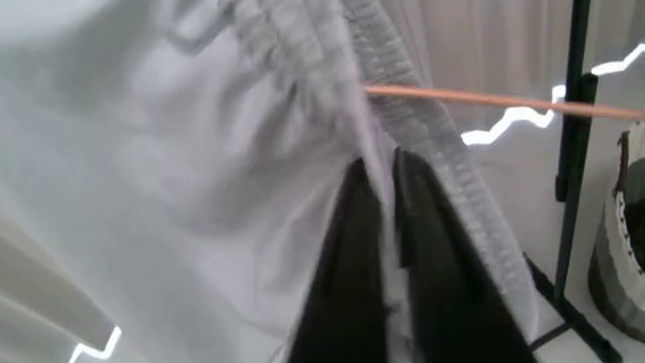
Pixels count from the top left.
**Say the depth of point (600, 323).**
1.077 m

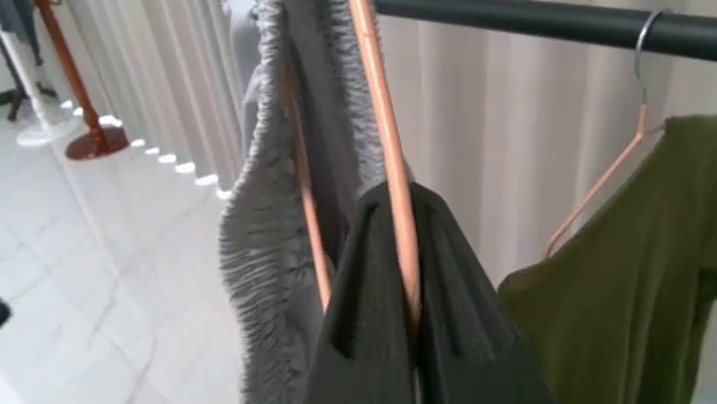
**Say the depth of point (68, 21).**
2.747 m

